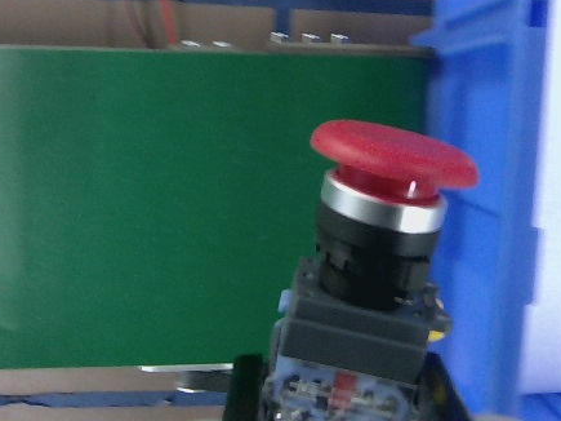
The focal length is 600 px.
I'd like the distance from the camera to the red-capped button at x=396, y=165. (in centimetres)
The depth is 13.9 cm.

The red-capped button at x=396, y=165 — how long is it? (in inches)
That's around 1.6 in.

